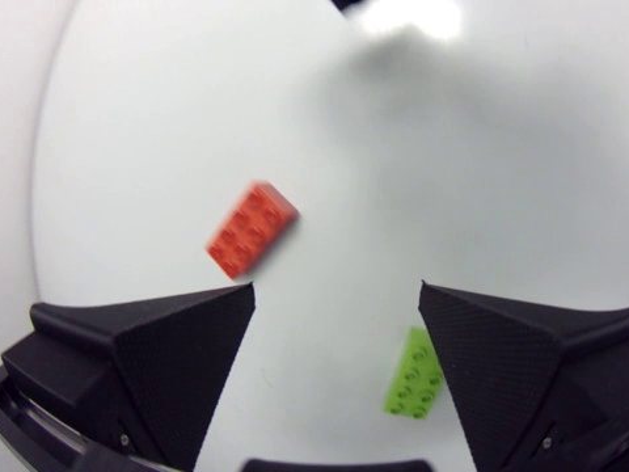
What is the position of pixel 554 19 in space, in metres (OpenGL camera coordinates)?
(0.166, 0.148, -0.112)

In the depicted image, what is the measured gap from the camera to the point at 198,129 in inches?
8.38

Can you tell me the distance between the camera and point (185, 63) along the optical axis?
0.212 meters

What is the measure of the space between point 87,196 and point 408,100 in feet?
1.177

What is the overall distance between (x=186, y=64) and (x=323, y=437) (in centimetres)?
34.5

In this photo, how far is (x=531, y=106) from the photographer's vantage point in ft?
0.440

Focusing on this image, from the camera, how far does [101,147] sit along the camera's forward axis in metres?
0.264

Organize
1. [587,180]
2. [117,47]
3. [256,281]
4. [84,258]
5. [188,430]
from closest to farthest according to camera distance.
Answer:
[188,430] → [587,180] → [256,281] → [117,47] → [84,258]

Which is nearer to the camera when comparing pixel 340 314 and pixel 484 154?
pixel 484 154

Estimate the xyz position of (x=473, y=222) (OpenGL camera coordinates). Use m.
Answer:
(0.094, 0.007, -0.159)

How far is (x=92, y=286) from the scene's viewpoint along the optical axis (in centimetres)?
30.4

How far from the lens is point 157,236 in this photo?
24.2 centimetres

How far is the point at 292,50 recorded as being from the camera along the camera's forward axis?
180mm

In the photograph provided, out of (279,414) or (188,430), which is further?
(279,414)

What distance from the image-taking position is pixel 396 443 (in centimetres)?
20.0

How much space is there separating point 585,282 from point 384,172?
6.29 inches

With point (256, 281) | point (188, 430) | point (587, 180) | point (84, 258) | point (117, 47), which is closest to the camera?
point (188, 430)

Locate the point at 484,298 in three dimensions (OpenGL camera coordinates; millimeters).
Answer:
(48, -19, -74)

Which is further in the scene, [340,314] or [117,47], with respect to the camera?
[117,47]

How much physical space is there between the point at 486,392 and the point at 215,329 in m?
0.082

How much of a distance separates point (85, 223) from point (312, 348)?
1.016 ft

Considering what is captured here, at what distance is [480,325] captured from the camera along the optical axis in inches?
2.65

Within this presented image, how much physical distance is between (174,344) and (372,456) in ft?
0.779
